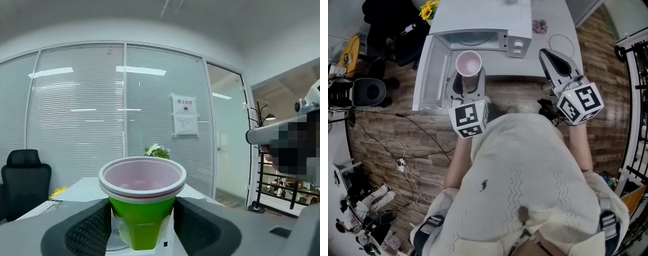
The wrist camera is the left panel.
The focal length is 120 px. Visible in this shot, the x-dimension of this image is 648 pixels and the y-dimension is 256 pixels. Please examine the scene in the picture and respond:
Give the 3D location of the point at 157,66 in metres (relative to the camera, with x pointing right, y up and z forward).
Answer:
(-0.015, 0.776, 1.443)

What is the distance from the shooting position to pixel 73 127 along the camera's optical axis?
1.014 meters

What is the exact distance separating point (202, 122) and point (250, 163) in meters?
1.330

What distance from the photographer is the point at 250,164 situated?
6.293ft

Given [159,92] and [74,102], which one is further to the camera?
[159,92]

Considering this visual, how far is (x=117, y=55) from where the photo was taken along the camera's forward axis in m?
1.286

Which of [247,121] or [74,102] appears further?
[247,121]

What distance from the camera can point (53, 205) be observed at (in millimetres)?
203

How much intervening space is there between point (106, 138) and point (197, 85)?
4.483ft

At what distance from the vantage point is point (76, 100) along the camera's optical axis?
105.9 cm

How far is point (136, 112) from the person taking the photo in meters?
1.264

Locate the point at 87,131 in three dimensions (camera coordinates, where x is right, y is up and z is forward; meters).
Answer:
(-0.732, -0.020, 1.060)

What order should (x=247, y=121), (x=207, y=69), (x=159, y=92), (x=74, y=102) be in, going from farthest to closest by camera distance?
1. (x=247, y=121)
2. (x=207, y=69)
3. (x=159, y=92)
4. (x=74, y=102)

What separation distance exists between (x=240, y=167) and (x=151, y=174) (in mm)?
2328

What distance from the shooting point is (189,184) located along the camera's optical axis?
1.378 meters

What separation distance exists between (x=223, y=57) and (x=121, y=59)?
5.988 ft

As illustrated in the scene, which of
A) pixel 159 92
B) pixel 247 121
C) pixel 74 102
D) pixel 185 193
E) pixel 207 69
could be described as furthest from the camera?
pixel 247 121

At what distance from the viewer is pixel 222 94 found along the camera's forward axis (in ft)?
6.108

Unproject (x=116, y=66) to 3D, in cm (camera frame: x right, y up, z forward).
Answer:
(-49.1, 73.9, 126.3)

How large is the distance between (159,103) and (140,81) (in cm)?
33.6

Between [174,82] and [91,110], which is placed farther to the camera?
[174,82]

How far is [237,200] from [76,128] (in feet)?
9.046

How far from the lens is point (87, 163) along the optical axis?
3.335 feet
